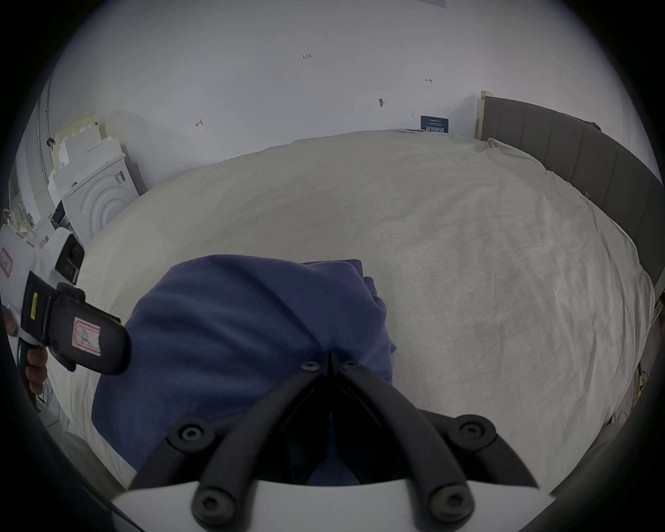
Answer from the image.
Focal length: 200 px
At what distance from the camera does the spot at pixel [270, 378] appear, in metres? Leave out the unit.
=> 0.109
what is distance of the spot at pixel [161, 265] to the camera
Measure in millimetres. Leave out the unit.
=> 228
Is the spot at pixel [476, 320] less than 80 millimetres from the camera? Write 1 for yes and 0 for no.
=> 0
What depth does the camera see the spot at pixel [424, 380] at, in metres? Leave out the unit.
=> 0.116
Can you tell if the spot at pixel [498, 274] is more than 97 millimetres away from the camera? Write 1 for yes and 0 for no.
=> 1
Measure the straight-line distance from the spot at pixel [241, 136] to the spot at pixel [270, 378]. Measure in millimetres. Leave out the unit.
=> 1141
